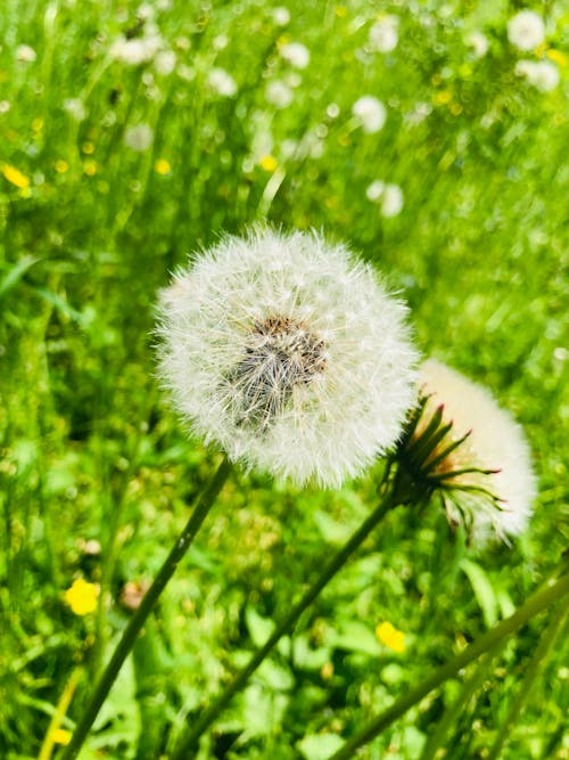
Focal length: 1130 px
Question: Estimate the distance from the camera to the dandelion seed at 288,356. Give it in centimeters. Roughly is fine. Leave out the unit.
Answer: 19

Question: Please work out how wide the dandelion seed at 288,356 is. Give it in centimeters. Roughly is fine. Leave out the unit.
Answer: 5

